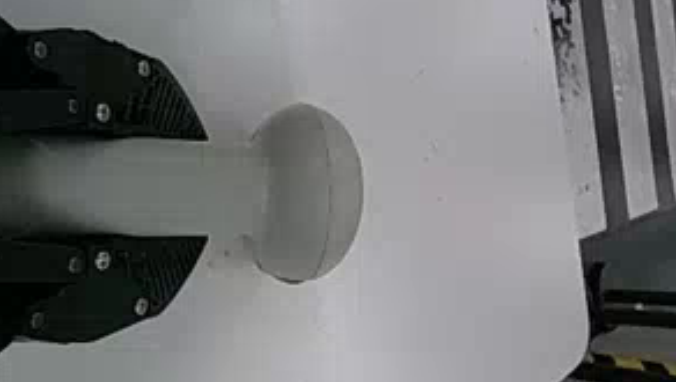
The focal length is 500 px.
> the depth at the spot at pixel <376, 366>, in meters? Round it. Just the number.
0.29
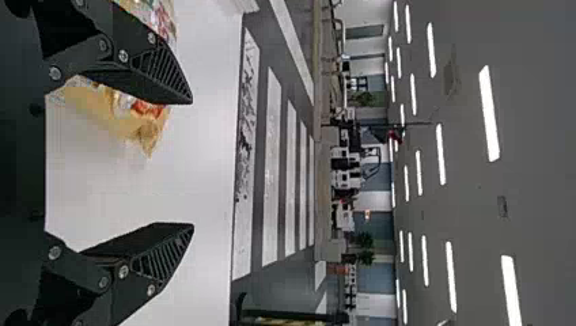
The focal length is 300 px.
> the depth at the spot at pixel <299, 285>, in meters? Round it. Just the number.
4.76
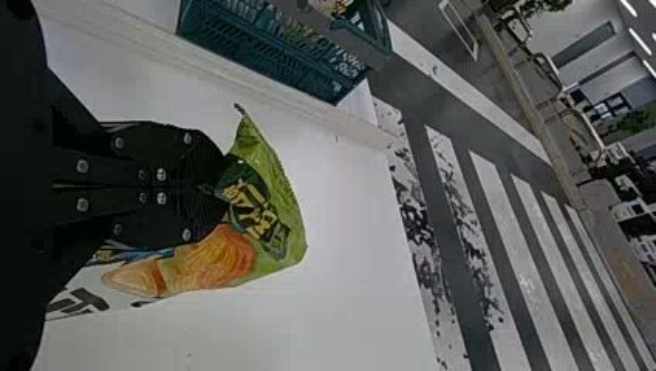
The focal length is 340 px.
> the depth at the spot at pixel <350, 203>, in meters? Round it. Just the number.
0.56
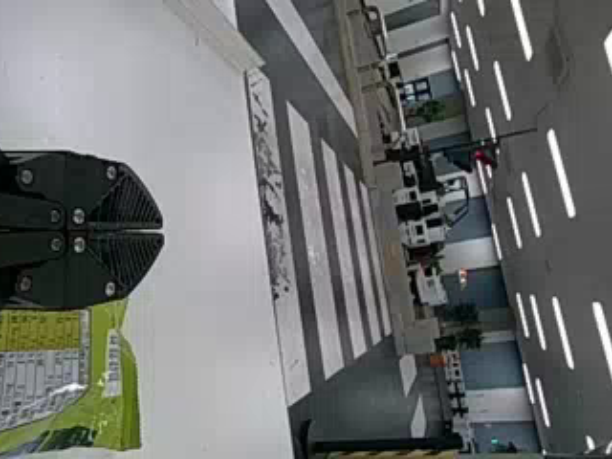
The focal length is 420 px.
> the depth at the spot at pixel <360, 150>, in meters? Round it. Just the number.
6.66
